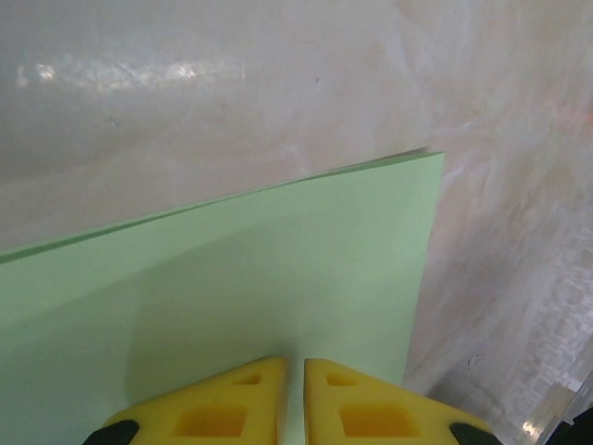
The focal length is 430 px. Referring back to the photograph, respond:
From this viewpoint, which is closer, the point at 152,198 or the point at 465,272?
the point at 152,198

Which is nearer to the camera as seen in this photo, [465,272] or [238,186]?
[238,186]

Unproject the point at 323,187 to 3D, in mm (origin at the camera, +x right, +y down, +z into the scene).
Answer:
(5, -7, 84)

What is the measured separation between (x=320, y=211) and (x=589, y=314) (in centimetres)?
36.5

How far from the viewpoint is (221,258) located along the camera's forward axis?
7.2 centimetres

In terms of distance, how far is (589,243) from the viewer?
0.266 metres

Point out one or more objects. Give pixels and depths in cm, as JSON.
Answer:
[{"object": "flat paper", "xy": [275, 262], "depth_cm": 8.1}]

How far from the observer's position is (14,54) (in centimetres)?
4.5

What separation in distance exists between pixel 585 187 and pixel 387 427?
0.204 meters

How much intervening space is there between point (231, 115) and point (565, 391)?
465mm

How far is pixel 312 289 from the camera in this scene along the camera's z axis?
0.300 ft

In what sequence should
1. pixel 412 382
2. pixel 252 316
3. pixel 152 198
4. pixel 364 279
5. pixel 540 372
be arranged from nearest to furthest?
pixel 152 198, pixel 252 316, pixel 364 279, pixel 412 382, pixel 540 372

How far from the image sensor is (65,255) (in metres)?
0.055

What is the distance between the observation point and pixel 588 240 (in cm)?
26.0

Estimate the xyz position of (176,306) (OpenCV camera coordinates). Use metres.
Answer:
(-0.020, 0.014, 0.069)

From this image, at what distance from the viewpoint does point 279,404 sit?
79mm

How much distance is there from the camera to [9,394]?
0.055 metres

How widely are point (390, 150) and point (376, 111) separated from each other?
0.036 ft
